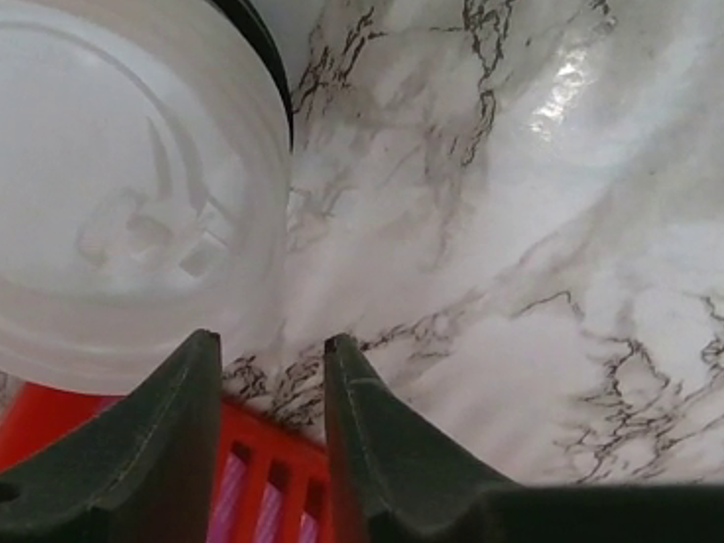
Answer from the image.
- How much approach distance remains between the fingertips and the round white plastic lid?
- It's 1.2 inches.
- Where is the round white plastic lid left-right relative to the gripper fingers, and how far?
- It comes to 1.7 inches to the left.
